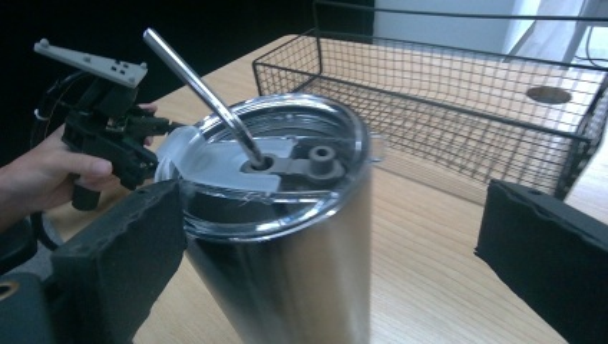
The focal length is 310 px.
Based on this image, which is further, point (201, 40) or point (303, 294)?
point (201, 40)

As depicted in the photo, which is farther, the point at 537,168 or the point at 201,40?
the point at 201,40

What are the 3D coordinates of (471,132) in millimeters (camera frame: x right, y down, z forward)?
(203, -47, 375)

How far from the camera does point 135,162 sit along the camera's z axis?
290 millimetres

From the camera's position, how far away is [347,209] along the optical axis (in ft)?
0.336

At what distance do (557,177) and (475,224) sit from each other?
10.9cm

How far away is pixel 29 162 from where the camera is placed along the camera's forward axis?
0.973 feet

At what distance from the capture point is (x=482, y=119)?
0.393 meters

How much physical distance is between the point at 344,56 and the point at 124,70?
1.402ft

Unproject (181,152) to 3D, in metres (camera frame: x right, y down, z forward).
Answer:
(-0.053, -0.008, 0.135)

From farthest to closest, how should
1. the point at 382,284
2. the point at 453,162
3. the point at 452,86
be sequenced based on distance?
the point at 452,86
the point at 453,162
the point at 382,284

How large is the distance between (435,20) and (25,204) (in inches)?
77.51

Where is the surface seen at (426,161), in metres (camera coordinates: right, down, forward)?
(0.138, -0.012, 0.350)

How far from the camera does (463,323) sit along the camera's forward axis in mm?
218

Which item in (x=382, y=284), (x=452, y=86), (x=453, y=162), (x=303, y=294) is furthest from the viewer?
(x=452, y=86)

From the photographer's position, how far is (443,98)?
445 mm

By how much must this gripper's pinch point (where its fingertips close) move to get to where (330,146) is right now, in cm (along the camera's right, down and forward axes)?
(0.2, -1.7, 1.5)

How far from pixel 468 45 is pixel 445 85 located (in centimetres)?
153.2

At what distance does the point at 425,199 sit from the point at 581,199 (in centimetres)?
13.5

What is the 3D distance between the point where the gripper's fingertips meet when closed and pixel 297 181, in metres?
0.013

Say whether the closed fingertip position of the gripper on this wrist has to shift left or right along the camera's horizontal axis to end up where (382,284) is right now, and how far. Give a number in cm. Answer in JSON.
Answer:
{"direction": "right", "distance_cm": 5.4}

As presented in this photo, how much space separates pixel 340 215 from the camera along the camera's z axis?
3.95 inches

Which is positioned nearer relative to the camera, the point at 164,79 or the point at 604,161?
the point at 604,161

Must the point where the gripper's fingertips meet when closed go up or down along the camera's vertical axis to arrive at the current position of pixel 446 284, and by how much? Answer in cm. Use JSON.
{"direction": "down", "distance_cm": 8.1}

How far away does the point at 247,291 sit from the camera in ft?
0.360

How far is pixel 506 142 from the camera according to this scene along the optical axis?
349 millimetres

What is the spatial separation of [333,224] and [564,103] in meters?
0.448
